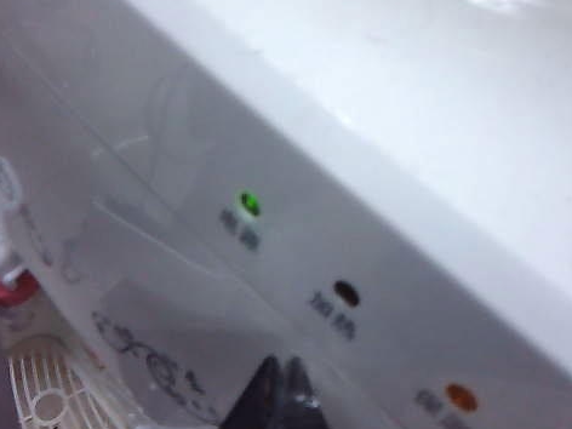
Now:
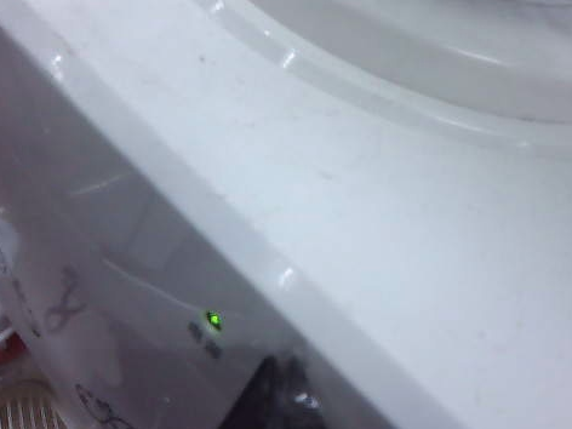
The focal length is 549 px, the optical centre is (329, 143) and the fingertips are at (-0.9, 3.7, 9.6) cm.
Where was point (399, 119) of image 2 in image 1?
out of view
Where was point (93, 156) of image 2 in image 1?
[105, 23]
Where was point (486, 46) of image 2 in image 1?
out of view
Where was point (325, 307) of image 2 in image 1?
[383, 166]
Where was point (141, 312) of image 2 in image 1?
[165, 212]
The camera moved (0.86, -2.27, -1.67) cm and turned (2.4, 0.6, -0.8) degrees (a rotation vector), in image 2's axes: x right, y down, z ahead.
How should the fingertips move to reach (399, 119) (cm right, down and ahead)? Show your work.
In image 1: out of view, so can't triangulate
Depth by eye ≈ 14.4 cm
Right of the camera = (x - centre x) × depth / focal length = (399 - 329) × 14.4 / 549 = 1.8 cm
Down from the camera = (y - centre y) × depth / focal length = (119 - 143) × 14.4 / 549 = -0.6 cm
From the fingertips = (right, down, depth) - fingertips = (1.8, -0.6, 14.4) - (-0.9, 3.7, 9.6) = (2.7, -4.3, 4.8) cm
Would the fingertips close on that exact spot? no
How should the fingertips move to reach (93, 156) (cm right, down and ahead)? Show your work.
In image 1: (105, 23)
Lens distortion: small
Without the rotation = (105, 23) rotated by (-2.4, -0.6, 0.8) degrees = (102, 43)
Parallax in y = 43 - 156 = -113 px
Pixels from centre = 43 - 143 = -100 px
Depth = (focal length × move down - pixels from centre × move ahead) / parallax = (549 × (-2.27) - (-100) × (-1.67)) / (-113) = (-1246.23 - 167) / (-113) = -1413.23 / (-113) = 12.5 cm
Right of the camera = (x - centre x) × depth / focal length = (93 - 329) × 12.5 / 549 = -5.4 cm
Down from the camera = (y - centre y) × depth / focal length = (156 - 143) × 12.5 / 549 = 0.3 cm
From the fingertips = (right, down, depth) - fingertips = (-5.4, 0.3, 12.5) - (-0.9, 3.7, 9.6) = (-4.5, -3.4, 2.9) cm
Would the fingertips close on that exact spot? no
